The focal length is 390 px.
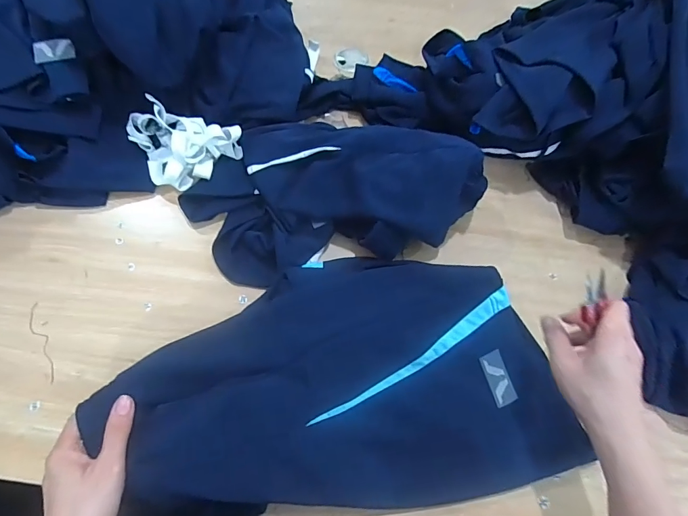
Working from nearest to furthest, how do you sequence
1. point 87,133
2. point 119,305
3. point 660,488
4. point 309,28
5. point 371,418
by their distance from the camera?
point 660,488 → point 371,418 → point 119,305 → point 87,133 → point 309,28

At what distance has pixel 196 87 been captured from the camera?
0.555 m

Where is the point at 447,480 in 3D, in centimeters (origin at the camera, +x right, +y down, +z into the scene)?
(10.5, 22.8, 41.4)

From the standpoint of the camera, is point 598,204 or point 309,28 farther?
point 309,28

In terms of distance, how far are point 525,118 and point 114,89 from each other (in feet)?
1.805

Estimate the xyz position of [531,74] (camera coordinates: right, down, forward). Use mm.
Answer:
(237, -236, 526)

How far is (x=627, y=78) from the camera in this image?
1.682 feet

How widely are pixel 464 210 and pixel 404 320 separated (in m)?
0.163

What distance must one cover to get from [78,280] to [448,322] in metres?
0.456

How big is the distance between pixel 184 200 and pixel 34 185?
0.197m

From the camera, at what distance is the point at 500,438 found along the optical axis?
1.405 ft

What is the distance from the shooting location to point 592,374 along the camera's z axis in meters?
0.351

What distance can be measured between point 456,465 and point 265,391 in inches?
8.37

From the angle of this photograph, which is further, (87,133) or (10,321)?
(87,133)

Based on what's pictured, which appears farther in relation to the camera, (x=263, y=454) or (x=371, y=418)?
(x=371, y=418)

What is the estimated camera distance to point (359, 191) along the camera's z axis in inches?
19.93

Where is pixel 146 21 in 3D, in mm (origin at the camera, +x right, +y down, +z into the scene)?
(-234, -279, 448)

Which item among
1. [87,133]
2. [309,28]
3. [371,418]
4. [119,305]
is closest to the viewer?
[371,418]

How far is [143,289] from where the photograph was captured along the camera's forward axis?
1.573 ft

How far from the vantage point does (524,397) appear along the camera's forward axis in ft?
1.446

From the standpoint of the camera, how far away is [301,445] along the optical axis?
0.382m

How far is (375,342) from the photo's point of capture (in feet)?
1.456

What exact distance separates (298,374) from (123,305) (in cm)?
23.9
